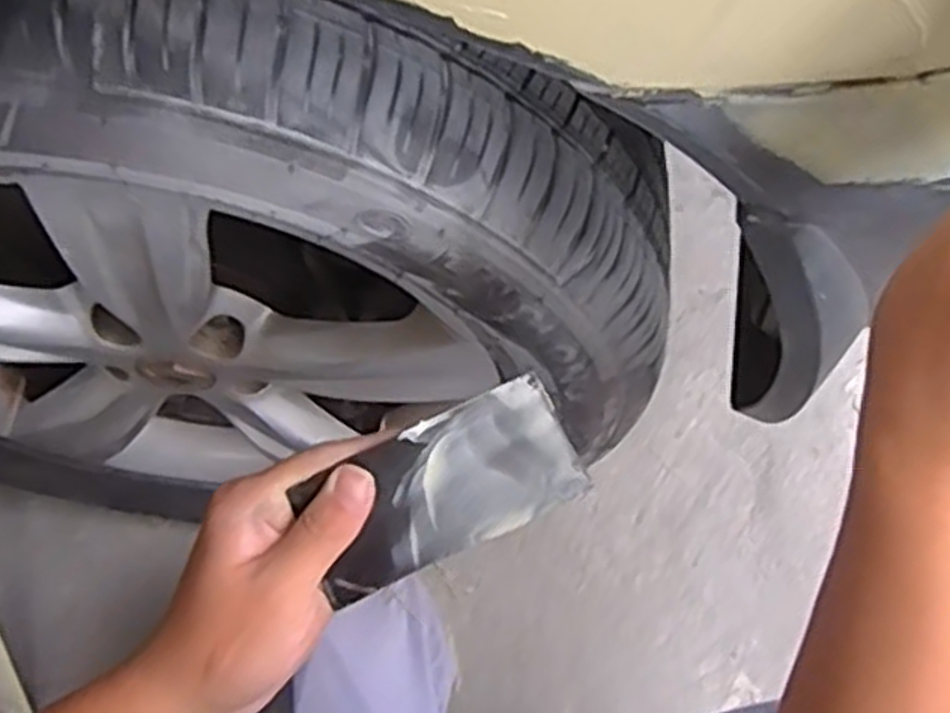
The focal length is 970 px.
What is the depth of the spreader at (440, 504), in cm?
39.8
